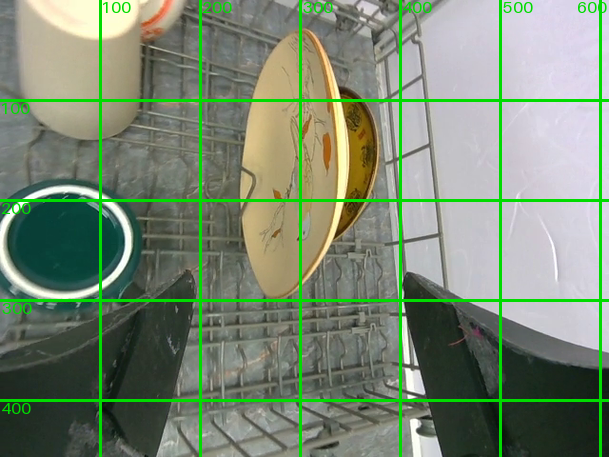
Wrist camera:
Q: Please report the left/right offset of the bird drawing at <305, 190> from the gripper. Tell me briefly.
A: 0.4 centimeters to the right, approximately.
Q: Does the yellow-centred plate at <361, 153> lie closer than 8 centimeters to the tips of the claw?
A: no
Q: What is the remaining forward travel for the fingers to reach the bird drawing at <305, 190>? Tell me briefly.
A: About 12.7 centimeters, forward only.
